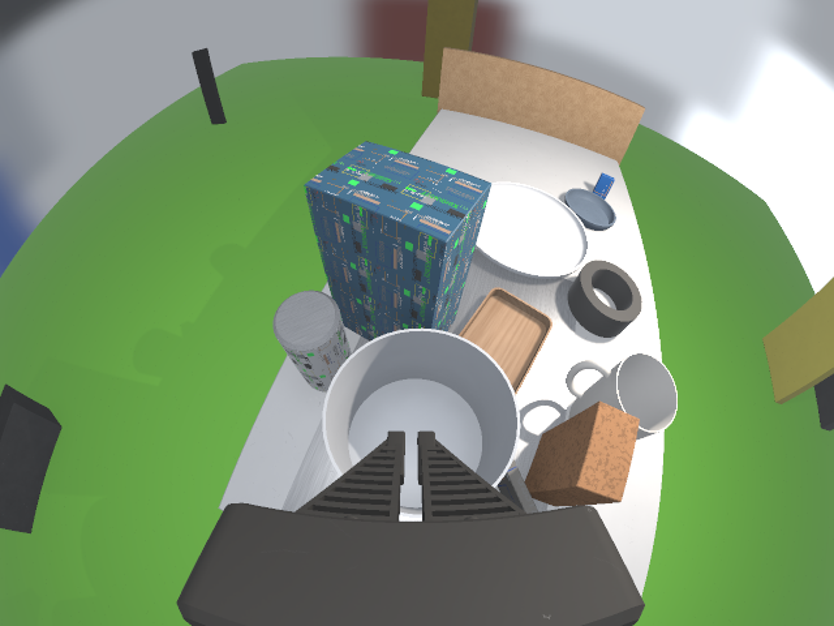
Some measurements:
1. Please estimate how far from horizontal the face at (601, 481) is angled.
0 degrees
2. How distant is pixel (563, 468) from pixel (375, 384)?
8.6 inches
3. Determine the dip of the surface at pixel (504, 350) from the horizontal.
0 degrees
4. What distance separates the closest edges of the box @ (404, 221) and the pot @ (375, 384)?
0.3 inches
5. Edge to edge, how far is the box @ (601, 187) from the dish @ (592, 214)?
1.0 inches
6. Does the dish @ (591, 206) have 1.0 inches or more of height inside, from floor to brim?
No
